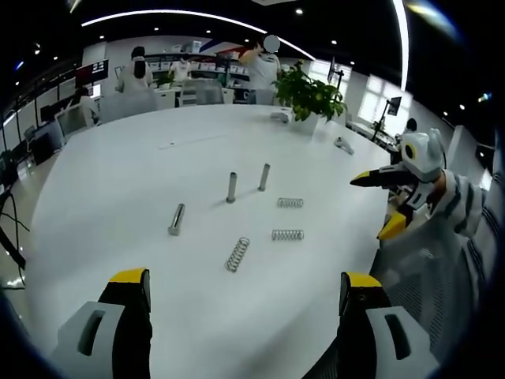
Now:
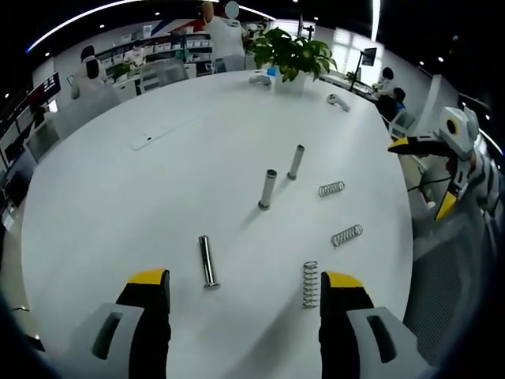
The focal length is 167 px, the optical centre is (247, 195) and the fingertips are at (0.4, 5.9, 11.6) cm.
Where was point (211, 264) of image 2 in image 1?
[179, 218]
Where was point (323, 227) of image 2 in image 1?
[270, 225]
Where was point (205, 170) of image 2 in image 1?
[203, 172]
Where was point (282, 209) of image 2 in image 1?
[243, 206]
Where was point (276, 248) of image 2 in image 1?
[226, 225]
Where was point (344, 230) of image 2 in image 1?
[286, 230]
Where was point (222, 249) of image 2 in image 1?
[190, 215]
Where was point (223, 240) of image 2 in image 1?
[193, 211]
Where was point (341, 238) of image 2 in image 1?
[281, 235]
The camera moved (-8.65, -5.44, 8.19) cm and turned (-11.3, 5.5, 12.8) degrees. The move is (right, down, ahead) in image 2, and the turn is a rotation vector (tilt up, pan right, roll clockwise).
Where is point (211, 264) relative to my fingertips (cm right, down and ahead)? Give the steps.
In image 1: (179, 218)
Lens distortion: small
Without the rotation = (179, 218) rotated by (11.3, -5.5, -12.8) degrees = (164, 202)
Parallax in y = 202 - 264 = -62 px
Pixels from centre = 202 - 195 = 7 px
Depth = (focal length × move down - pixels from centre × move ahead) / parallax = (167 × (-5.44) - 7 × 8.19) / (-62) = (-908.48 - 57.33) / (-62) = -965.81 / (-62) = 15.6 cm
Right of the camera ≈ -3.7 cm
Down from the camera ≈ 7.0 cm
From the fingertips = (right, down, depth) - fingertips = (-3.7, 7.0, 15.6) - (0.4, 5.9, 11.6) = (-4.1, 1.1, 4.0) cm
Between the fingers? no
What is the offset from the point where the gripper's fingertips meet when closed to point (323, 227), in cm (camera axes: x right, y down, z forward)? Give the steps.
In image 1: (270, 225)
Lens distortion: too large to triangulate
Depth by eye ≈ 20.2 cm
Right of the camera ≈ 10.0 cm
Down from the camera ≈ 4.2 cm
From the fingertips = (right, down, depth) - fingertips = (10.0, 4.2, 20.2) - (0.4, 5.9, 11.6) = (9.6, -1.7, 8.6) cm
Between the fingers? no
